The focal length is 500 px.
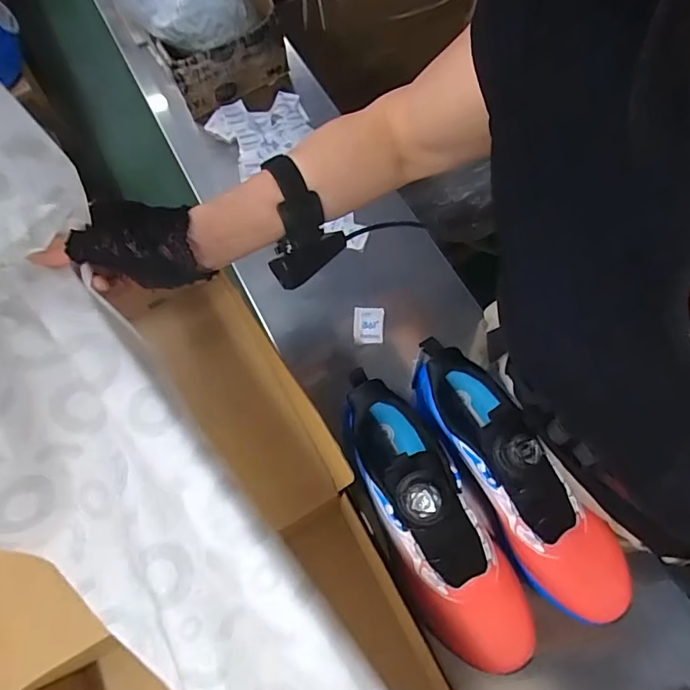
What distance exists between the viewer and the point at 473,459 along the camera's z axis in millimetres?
437

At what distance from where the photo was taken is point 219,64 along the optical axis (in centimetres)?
64.9

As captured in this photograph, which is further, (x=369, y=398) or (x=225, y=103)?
(x=225, y=103)

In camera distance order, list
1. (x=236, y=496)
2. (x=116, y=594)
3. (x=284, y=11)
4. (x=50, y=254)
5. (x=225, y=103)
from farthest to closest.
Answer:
(x=284, y=11) → (x=225, y=103) → (x=116, y=594) → (x=50, y=254) → (x=236, y=496)

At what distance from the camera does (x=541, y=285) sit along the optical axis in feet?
1.29

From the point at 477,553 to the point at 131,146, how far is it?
0.92 m

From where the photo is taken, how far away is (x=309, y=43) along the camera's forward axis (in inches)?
46.03

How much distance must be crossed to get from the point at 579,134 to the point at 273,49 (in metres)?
0.53

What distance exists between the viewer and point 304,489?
45.1 cm

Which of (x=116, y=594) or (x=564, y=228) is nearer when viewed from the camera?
(x=564, y=228)

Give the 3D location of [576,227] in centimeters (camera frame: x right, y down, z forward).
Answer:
(17.6, -8.9, 36.5)

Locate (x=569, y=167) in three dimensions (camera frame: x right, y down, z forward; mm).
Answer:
(157, -124, 335)

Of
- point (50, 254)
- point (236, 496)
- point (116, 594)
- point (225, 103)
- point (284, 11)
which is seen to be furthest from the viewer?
point (284, 11)

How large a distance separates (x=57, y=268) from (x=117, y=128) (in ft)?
2.16

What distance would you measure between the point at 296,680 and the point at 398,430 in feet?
0.72

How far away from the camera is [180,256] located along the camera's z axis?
0.37m

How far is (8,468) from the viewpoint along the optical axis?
1.275ft

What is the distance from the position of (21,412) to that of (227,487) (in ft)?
0.58

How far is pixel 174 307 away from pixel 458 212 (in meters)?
0.64

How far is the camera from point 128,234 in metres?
0.36

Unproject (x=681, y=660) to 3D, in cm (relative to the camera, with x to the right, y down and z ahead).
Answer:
(31.8, 29.8, 46.7)

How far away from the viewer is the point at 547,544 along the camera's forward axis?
433 millimetres

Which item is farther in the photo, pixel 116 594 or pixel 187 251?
pixel 116 594
